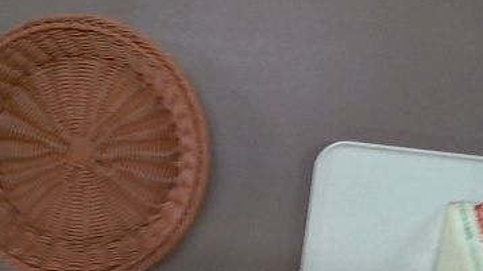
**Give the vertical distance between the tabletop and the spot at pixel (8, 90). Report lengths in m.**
0.018

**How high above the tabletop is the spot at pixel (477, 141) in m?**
0.000

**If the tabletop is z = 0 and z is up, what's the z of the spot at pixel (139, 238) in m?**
0.028

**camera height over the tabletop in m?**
0.610

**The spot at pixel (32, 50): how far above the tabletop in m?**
0.032

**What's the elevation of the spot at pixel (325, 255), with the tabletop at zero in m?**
0.000

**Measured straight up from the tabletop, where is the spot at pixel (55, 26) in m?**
0.050

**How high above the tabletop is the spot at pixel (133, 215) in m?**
0.016

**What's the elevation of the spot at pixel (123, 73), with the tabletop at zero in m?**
0.015

